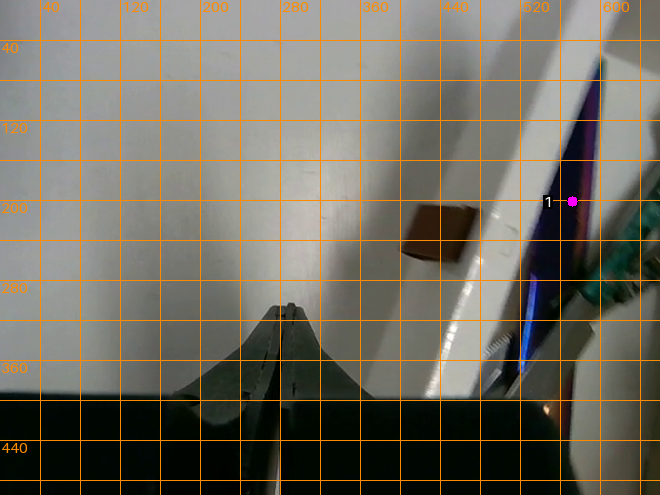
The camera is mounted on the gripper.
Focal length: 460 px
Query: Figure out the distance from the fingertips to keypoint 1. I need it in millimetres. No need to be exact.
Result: 142 mm
